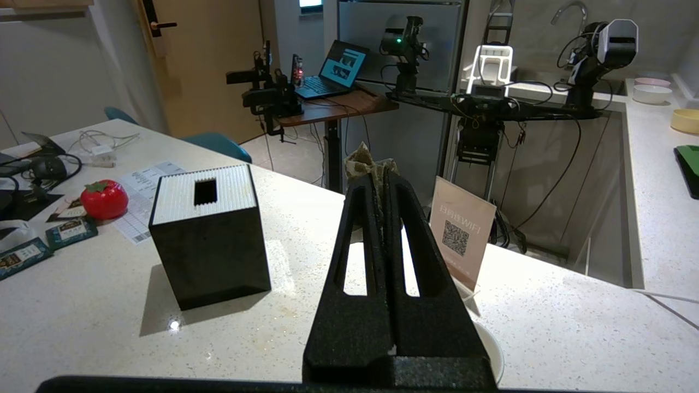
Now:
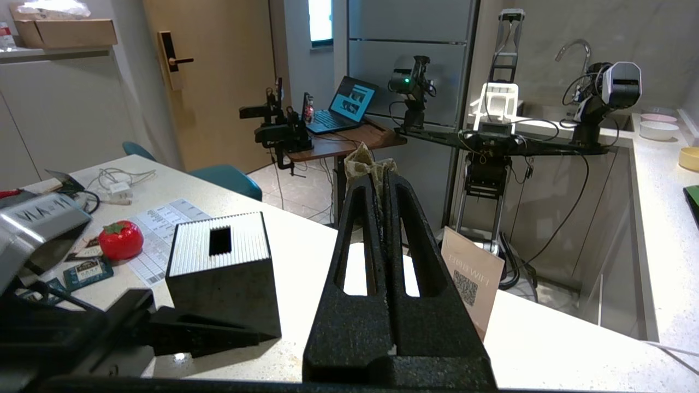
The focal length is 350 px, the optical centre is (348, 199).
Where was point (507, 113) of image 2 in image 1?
[501, 77]
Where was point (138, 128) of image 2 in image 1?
[121, 94]
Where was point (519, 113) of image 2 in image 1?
[512, 78]
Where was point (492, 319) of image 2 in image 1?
[482, 271]
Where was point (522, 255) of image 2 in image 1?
[512, 221]
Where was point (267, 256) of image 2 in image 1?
[254, 205]
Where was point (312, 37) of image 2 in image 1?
[301, 3]
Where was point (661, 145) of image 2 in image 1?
[654, 108]
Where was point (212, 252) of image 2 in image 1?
[197, 202]
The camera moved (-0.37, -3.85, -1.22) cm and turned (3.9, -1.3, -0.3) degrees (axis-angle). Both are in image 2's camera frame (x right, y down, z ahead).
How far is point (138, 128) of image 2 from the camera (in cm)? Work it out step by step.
In image 1: (121, 94)
Lens distortion: small
Corrected for the turn = (121, 94) rotated by (-3.9, 1.3, 0.3) degrees = (136, 120)
Shift in y = 120 − 128 = -8 px, too small to triangulate
Depth ≈ 222.3 cm
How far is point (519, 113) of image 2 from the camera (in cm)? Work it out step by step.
In image 1: (512, 78)
Lens distortion: small
Corrected for the turn = (512, 78) rotated by (-3.9, 1.3, 0.3) degrees = (519, 104)
Shift in y = 104 − 113 = -9 px, too small to triangulate
Depth ≈ 169.9 cm
